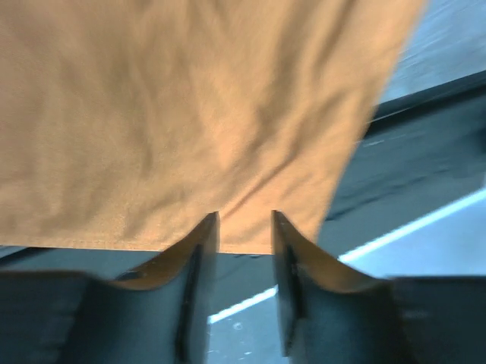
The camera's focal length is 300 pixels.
Input: my fingertips and the cloth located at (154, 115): how far apart?
Output: 7.2 cm
